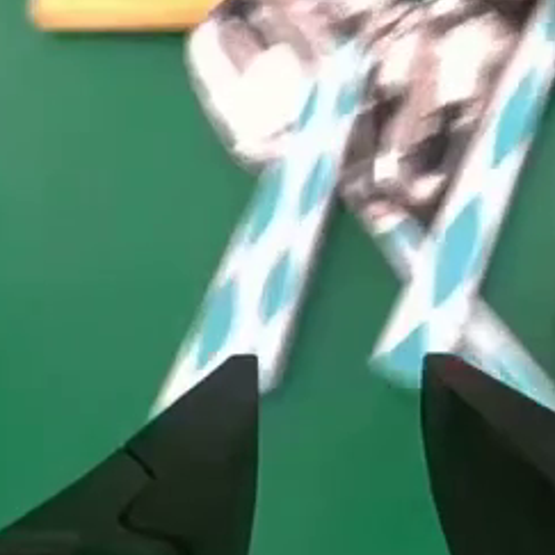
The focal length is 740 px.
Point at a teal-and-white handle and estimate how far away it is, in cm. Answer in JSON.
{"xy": [259, 284], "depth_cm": 19.8}
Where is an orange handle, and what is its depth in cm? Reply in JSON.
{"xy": [76, 1], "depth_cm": 24.8}
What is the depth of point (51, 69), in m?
0.253
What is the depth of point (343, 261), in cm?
20.3
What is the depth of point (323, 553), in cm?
18.8
